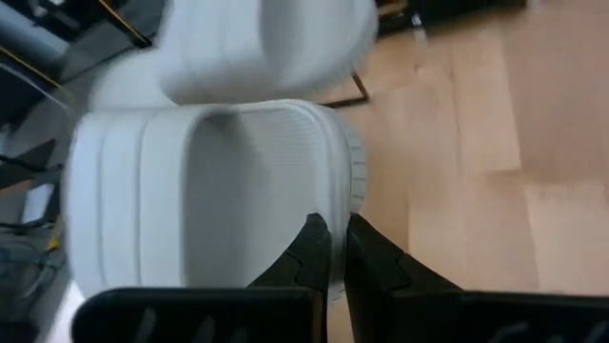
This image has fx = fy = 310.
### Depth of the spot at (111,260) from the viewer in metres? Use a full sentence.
The spot at (111,260) is at a depth of 0.122 m.

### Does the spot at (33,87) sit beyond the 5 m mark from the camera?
nope

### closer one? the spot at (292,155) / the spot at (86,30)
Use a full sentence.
The spot at (292,155) and the spot at (86,30) differ in depth, and the closer of them is the spot at (292,155).

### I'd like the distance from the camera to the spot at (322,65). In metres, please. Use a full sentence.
In this image, the depth of the spot at (322,65) is roughly 0.169 m.

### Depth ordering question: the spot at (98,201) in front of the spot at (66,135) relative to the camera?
yep

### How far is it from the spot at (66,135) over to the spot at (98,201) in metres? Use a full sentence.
The actual distance between the spot at (66,135) and the spot at (98,201) is close to 3.425 m.

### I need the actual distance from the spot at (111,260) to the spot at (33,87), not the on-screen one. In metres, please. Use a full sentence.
The spot at (111,260) and the spot at (33,87) are 4.246 m apart.

